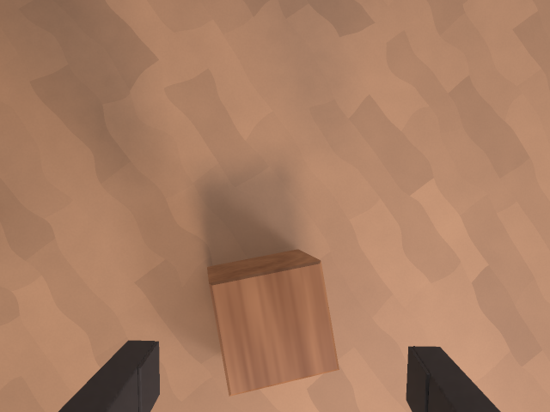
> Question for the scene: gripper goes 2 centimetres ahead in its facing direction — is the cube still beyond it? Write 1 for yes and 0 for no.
1
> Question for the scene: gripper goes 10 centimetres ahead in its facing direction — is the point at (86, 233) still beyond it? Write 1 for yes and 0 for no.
0
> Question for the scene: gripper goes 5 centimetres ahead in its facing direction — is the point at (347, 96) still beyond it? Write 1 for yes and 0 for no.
1
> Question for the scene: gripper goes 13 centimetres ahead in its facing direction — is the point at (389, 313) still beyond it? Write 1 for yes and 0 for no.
0
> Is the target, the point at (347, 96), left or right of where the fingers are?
right
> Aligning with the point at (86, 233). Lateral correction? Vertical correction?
9 centimetres left / 3 centimetres up
